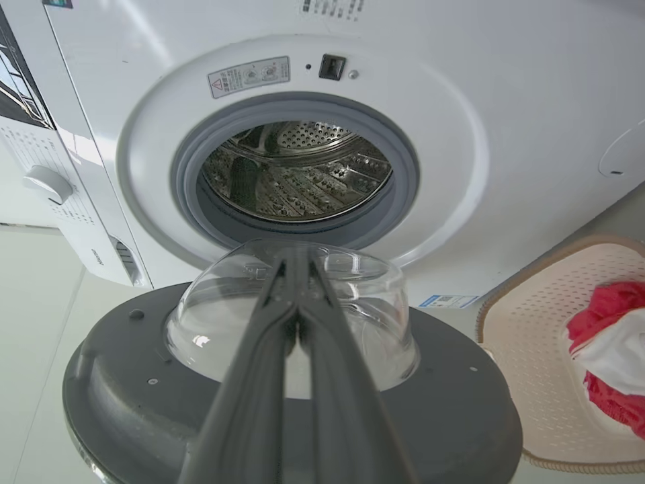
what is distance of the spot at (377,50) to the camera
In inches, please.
11.5 inches
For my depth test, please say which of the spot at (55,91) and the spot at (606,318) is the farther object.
the spot at (606,318)
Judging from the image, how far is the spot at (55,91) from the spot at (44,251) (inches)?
40.0 inches
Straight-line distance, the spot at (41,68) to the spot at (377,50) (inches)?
12.0 inches
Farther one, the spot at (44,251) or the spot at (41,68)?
the spot at (44,251)
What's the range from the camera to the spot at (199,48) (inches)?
10.5 inches
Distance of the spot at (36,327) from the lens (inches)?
36.0 inches
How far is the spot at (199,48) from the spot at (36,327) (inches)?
42.8 inches
